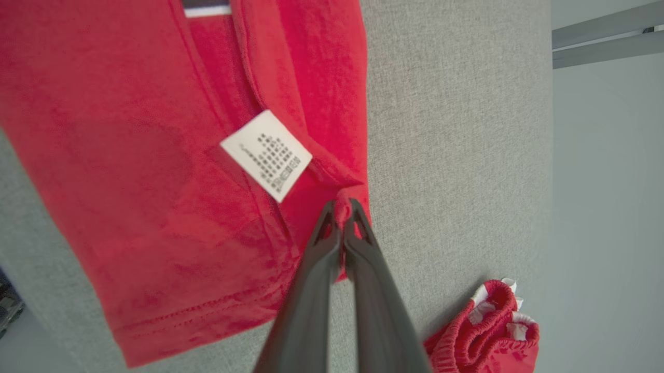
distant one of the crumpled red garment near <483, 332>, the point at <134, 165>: The crumpled red garment near <483, 332>
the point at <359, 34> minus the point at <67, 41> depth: 0.036 meters
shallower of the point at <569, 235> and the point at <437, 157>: The point at <437, 157>
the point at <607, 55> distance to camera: 0.416 meters
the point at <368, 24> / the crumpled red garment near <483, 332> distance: 0.244 meters
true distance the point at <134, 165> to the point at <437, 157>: 0.176 meters
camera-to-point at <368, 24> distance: 0.140 meters
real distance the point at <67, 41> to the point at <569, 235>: 0.807 meters
